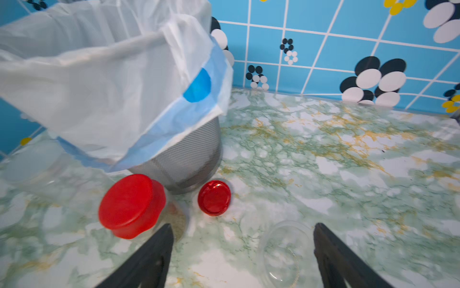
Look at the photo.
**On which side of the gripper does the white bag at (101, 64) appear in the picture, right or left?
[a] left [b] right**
[a] left

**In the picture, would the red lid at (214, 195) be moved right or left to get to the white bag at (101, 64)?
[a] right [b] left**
[b] left

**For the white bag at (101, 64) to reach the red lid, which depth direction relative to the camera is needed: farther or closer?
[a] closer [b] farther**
[b] farther

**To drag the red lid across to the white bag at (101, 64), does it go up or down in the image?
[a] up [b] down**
[a] up

